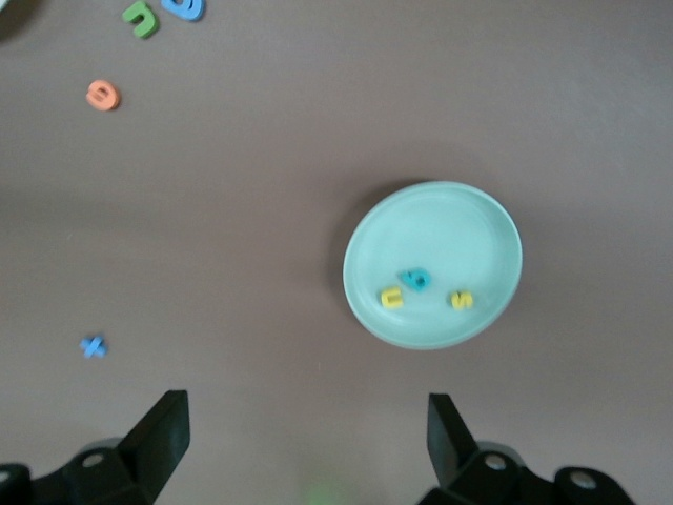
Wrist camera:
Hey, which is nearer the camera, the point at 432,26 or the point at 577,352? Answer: The point at 432,26
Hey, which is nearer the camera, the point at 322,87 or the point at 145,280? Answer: The point at 322,87
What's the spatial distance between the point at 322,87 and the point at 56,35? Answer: 0.250 meters
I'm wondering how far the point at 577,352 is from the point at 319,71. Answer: 0.470 meters
